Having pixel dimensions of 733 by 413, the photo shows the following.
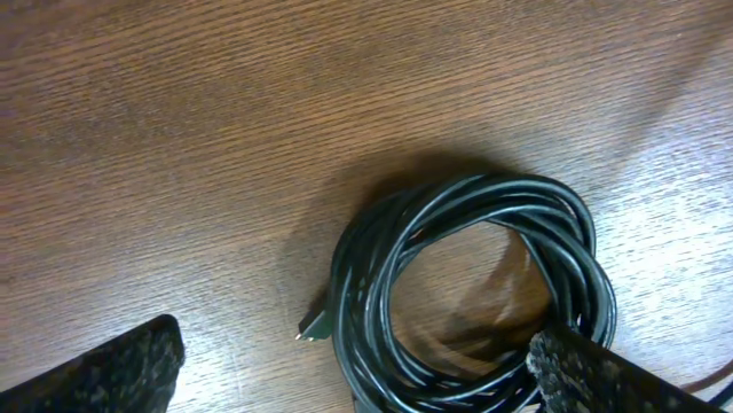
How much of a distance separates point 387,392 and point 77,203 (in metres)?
0.156

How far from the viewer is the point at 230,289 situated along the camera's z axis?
0.562ft

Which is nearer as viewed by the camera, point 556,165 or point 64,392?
point 64,392

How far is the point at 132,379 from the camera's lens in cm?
7.3

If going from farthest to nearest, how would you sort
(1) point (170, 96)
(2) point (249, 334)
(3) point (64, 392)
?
(2) point (249, 334) > (1) point (170, 96) > (3) point (64, 392)

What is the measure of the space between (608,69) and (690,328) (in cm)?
14.1

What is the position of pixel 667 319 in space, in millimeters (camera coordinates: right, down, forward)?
(152, 57, 187)

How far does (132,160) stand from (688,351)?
28.5cm

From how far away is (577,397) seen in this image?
3.22 inches

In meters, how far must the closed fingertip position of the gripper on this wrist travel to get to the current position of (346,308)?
0.060

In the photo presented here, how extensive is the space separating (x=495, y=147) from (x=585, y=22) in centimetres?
6.0

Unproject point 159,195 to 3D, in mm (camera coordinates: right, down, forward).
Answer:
(-89, -5, 158)

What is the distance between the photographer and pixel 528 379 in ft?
0.569

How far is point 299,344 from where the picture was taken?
0.180 m

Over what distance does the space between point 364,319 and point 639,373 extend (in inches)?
3.93

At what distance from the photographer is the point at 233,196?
16.0 centimetres

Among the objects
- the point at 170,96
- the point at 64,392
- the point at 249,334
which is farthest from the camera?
the point at 249,334

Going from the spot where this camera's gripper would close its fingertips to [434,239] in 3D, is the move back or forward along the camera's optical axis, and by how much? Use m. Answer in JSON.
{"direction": "forward", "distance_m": 0.049}

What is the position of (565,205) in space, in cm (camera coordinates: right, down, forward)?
(8.1, -0.1, 15.2)

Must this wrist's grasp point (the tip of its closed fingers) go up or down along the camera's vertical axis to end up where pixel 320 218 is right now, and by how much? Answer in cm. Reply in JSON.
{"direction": "up", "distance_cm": 2.9}

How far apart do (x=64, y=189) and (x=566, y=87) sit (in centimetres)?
21.5

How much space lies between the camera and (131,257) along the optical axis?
0.541 feet

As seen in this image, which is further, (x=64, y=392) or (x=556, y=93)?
(x=556, y=93)

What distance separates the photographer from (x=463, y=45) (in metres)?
0.148

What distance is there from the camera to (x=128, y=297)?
0.170 metres

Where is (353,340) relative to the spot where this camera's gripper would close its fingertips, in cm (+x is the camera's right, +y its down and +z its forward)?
(-0.5, 2.2, 6.2)
